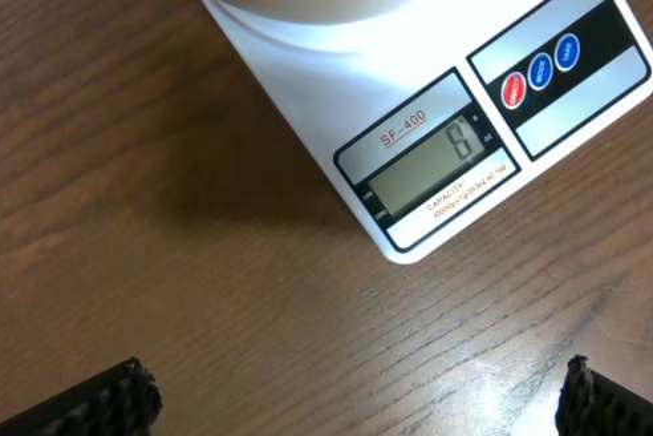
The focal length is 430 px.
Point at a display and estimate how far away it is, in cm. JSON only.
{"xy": [450, 150], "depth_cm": 19.3}
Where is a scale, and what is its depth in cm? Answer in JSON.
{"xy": [438, 97], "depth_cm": 19.0}
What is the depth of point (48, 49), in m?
0.214
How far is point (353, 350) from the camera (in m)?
0.215
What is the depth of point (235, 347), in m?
0.217
